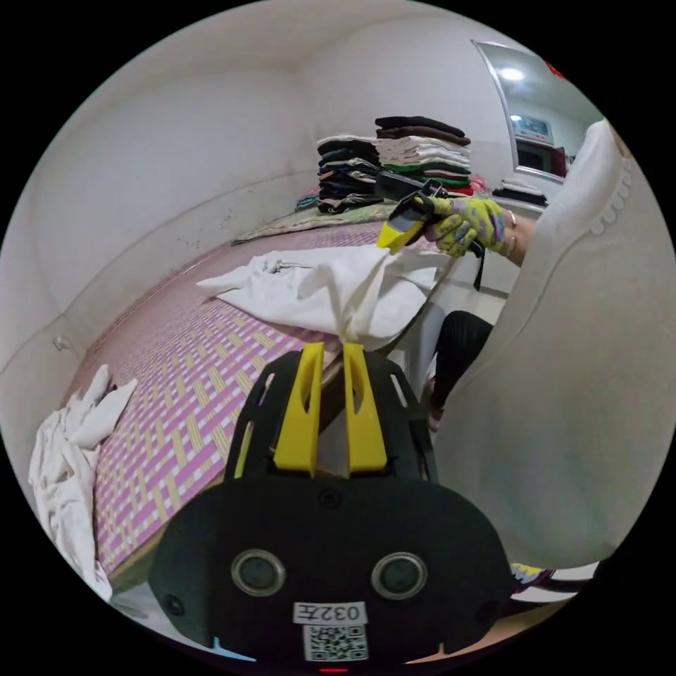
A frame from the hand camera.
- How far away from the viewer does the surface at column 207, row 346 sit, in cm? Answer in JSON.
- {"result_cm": 30.3}
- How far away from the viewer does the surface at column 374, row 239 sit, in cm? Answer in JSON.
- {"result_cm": 54.1}
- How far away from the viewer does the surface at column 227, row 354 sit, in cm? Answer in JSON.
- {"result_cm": 26.9}
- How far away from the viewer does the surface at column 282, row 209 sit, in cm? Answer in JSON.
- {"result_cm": 195.2}
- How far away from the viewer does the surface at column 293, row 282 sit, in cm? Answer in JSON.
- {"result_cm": 39.1}
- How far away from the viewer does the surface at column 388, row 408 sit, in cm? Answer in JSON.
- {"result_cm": 8.1}
